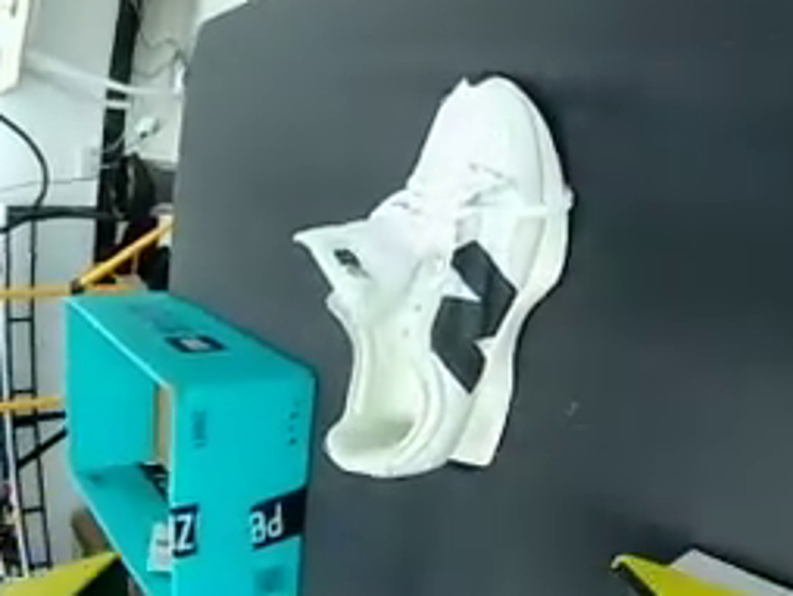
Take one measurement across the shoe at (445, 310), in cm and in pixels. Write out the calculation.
True size ≈ 23.3 cm
Opposite edges: (422, 148), (468, 463)
Apparent size = √((468 - 422)² + (463 - 148)²) = 318 px
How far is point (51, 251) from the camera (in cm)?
309.6
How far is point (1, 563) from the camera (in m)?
2.853
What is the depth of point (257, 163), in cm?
72.9
